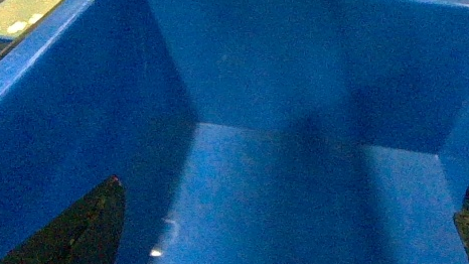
Tell me the along-axis distance from the gripper's tips to the large blue crate at column 58, row 83. [cm] No need to be exact. 13 cm
Give the lateral move that would center the gripper on the large blue crate at column 58, row 83. [cm] No need to be exact. 13 cm to the left
